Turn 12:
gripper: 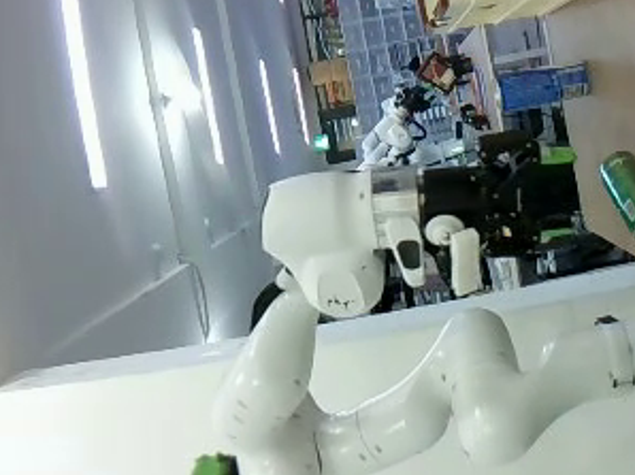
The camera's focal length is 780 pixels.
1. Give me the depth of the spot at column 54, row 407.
2.01 m
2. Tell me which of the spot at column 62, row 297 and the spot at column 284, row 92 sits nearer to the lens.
the spot at column 62, row 297
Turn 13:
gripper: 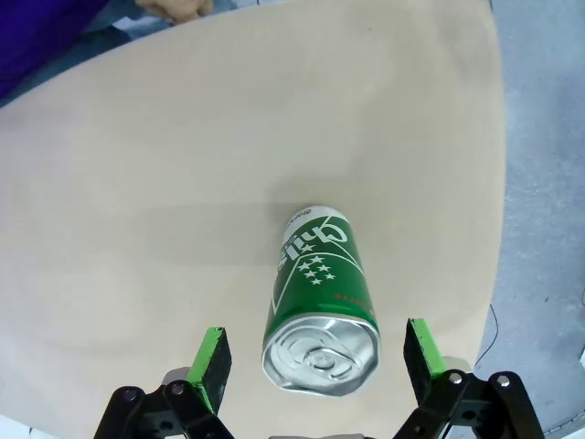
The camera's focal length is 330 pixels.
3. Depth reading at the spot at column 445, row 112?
0.23 m
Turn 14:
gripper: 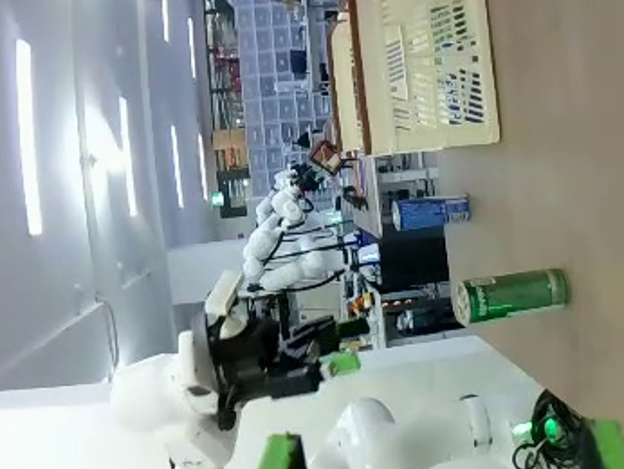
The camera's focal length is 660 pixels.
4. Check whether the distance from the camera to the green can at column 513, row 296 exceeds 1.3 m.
nope
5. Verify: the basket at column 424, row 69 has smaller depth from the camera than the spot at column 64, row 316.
yep
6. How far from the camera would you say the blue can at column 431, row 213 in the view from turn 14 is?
1.04 m
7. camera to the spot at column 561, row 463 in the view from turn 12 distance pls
1.84 m
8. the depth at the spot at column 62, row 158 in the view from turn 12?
2.77 m
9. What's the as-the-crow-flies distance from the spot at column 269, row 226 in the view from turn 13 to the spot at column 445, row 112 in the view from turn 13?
0.17 m
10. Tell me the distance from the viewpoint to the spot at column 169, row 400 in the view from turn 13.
0.09 m
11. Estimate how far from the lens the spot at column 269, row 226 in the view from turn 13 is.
0.28 m
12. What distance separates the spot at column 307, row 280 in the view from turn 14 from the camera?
2.83 m
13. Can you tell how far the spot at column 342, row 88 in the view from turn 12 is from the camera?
6.51 m
